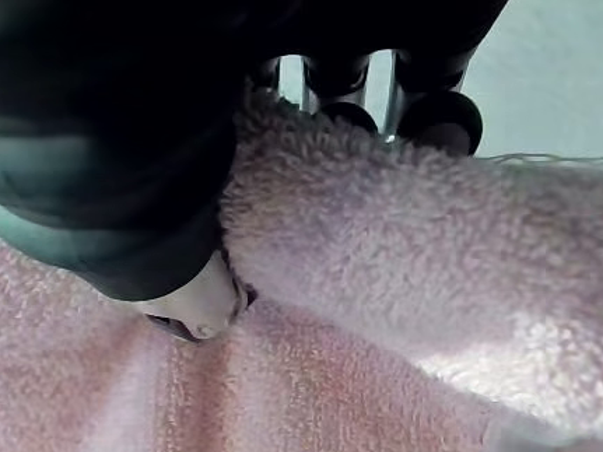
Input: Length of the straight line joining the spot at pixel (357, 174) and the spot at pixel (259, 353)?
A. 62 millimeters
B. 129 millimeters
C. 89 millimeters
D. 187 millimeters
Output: A
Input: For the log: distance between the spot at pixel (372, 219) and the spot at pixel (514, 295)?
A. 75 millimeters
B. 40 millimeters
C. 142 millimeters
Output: B
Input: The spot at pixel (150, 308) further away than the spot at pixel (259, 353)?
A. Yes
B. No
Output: B
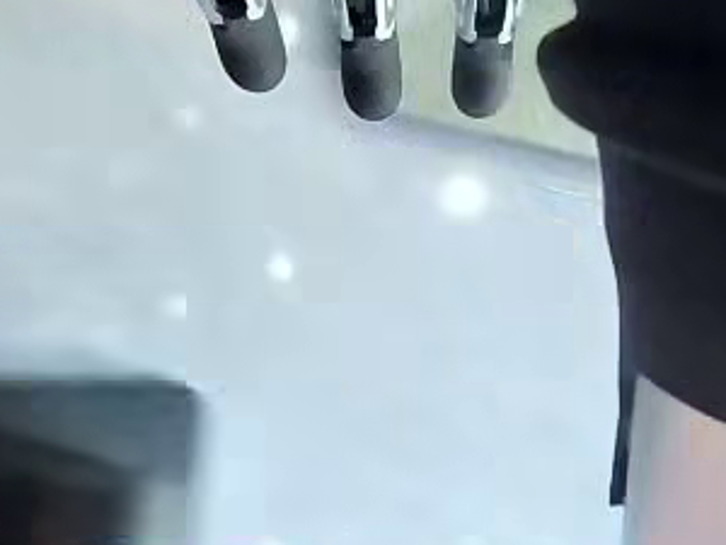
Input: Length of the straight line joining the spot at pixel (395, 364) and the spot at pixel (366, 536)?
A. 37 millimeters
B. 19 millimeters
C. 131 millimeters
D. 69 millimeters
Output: A
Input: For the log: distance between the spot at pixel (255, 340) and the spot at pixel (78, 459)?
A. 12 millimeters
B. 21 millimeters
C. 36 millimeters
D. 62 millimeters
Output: C
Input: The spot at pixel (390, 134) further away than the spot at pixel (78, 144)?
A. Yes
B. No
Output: A
